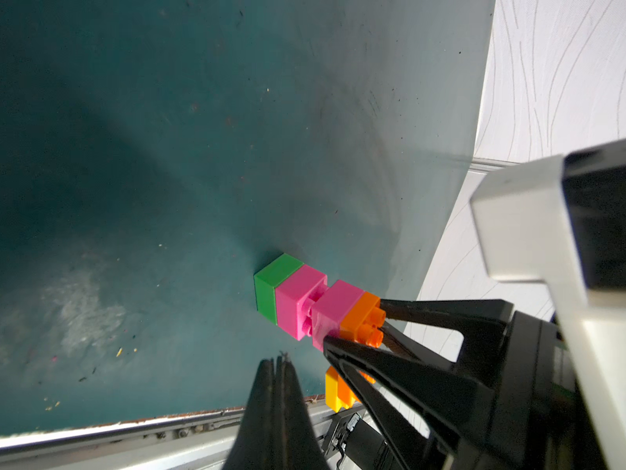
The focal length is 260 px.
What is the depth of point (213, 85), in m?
0.118
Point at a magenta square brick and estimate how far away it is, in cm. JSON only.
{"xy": [301, 289], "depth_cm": 16.2}
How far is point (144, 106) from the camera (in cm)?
9.9
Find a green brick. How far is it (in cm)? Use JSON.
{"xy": [267, 279], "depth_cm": 17.1}
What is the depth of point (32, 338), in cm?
9.3
